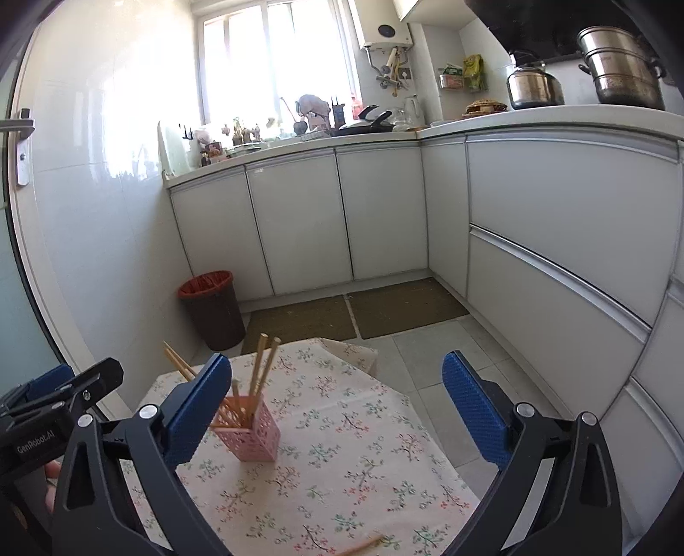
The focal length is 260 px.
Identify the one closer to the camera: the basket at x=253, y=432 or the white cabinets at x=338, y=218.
the basket
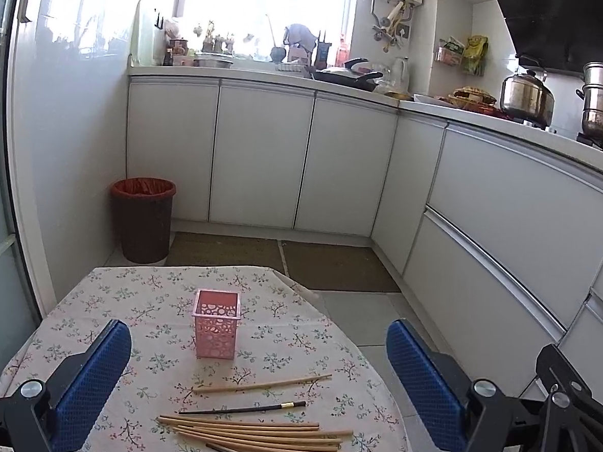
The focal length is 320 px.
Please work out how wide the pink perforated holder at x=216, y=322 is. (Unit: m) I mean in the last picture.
approximately 0.070 m
